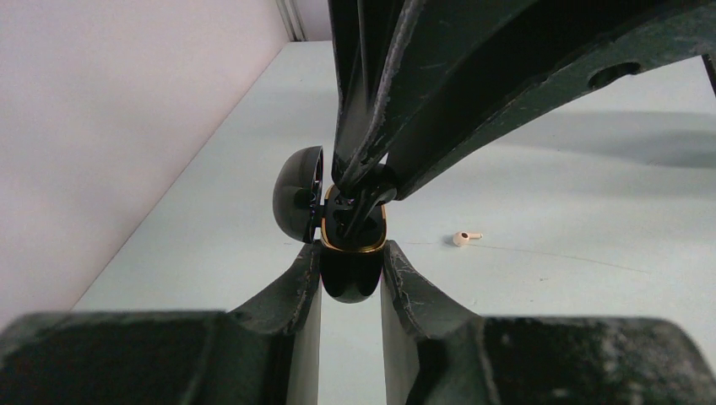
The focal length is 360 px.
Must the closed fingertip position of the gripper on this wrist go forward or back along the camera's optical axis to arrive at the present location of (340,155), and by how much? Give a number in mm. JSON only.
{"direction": "back", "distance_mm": 27}

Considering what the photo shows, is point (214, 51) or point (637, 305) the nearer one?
point (637, 305)

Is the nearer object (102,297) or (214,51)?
(102,297)

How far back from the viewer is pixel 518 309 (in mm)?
338

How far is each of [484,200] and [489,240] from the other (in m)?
0.056

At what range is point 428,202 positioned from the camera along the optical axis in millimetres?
436

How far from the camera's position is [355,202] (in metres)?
0.123

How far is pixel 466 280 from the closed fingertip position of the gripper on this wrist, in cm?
24.9

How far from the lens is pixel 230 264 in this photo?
0.439 meters

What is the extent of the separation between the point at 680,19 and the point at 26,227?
1.793ft

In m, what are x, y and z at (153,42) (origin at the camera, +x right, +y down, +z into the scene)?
(-0.294, -0.227, 0.510)

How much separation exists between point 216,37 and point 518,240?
571 millimetres

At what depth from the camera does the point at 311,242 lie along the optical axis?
12.2 centimetres

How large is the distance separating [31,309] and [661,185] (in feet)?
2.359

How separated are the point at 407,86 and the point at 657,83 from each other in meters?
0.581

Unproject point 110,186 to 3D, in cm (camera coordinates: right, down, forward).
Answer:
(-33.3, -2.1, 47.9)

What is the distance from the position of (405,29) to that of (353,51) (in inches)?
2.05

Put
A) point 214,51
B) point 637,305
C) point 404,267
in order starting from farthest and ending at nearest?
point 214,51
point 637,305
point 404,267

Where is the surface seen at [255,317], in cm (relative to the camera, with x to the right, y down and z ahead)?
(-2.2, 2.4, 7.4)

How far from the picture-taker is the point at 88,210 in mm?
456

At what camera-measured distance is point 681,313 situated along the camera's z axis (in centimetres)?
30.9

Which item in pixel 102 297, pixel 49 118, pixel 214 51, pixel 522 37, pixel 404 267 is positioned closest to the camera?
pixel 522 37

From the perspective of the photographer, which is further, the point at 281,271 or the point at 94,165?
the point at 94,165

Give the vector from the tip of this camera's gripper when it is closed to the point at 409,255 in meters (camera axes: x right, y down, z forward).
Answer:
(0.055, 0.038, 0.248)

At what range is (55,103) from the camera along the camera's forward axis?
411 millimetres

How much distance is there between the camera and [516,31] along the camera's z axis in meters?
0.081

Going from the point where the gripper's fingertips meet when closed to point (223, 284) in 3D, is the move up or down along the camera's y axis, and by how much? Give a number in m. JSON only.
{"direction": "down", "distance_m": 0.077}
